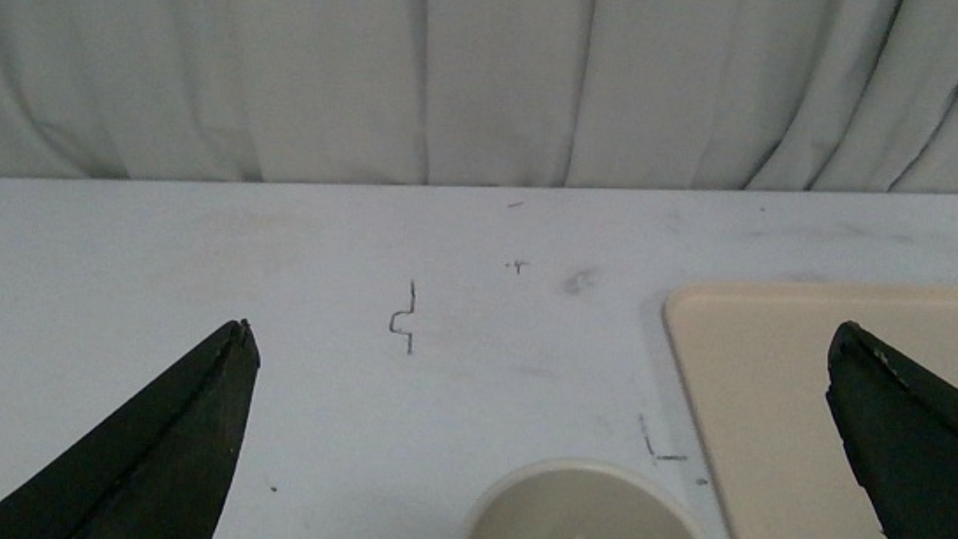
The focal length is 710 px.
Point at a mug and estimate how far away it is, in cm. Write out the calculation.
Pixel: (590, 531)
Endpoints: (469, 528), (689, 528)
Span in the image = 689 − 469 = 220 px
Actual span ≈ 8.6 cm
Depth = focal length × actual span ÷ span in the image = 710 × 8.6 ÷ 220 = 27.8 cm
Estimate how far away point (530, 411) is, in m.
0.409
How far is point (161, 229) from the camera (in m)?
0.559
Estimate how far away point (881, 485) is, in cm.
8.9
